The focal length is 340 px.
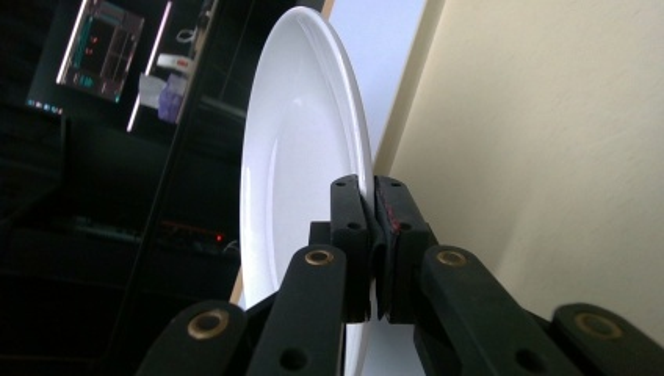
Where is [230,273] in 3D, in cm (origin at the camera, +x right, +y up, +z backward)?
(-42.7, -35.7, -142.8)

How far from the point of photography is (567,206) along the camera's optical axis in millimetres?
151

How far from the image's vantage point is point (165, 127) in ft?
4.677

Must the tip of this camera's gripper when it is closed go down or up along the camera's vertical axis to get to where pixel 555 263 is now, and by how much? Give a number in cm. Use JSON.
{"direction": "down", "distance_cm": 2.6}

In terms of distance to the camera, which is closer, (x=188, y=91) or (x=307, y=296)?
(x=307, y=296)

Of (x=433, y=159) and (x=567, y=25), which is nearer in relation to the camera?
(x=567, y=25)

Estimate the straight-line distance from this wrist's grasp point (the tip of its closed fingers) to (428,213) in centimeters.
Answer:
11.6

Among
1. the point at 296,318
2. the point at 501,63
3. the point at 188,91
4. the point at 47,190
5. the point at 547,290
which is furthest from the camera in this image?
the point at 47,190

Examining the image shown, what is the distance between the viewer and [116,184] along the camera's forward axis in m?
1.549

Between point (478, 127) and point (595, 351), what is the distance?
6.63 inches

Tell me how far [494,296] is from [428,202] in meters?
0.162

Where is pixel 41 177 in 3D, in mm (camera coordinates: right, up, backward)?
(-1279, 46, -1482)

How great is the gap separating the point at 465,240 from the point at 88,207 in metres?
1.866

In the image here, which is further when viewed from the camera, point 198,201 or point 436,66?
point 198,201

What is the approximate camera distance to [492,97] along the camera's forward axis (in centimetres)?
19.9

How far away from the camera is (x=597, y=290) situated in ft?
0.441

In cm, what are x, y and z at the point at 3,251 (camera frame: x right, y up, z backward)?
(-99.6, -19.1, -102.5)

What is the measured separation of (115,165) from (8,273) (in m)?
0.598

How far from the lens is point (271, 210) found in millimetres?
249

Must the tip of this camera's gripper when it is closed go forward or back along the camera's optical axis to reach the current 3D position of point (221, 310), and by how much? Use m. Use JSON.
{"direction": "back", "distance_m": 0.054}

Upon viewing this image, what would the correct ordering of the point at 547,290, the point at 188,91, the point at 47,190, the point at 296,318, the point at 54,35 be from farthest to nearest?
the point at 47,190
the point at 54,35
the point at 188,91
the point at 547,290
the point at 296,318

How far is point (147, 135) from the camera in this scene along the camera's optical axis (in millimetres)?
1422

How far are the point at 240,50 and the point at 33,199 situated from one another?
3.580 feet

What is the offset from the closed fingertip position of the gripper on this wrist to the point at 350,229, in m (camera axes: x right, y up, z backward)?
(-0.005, -0.002, 0.032)

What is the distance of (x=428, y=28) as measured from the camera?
0.829 feet

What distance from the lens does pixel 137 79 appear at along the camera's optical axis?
138.4 cm

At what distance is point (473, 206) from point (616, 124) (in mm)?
73
